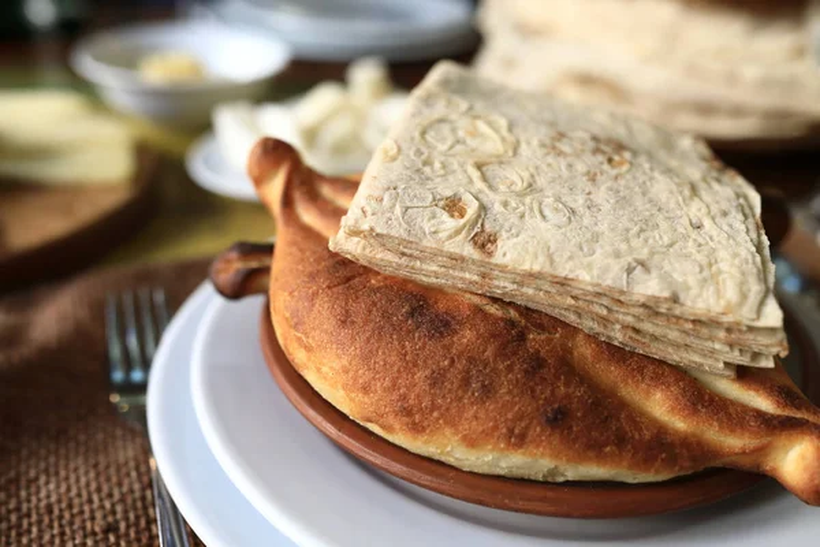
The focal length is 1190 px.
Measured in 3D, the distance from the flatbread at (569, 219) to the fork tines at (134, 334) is 0.204 m.
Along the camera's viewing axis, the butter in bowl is 0.735 m out.
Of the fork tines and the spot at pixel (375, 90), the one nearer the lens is the fork tines.
